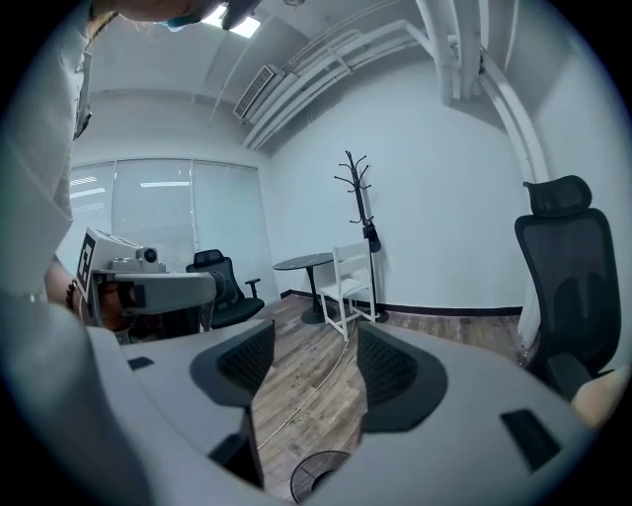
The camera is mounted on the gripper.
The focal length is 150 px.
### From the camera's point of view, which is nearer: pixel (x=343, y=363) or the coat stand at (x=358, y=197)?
pixel (x=343, y=363)

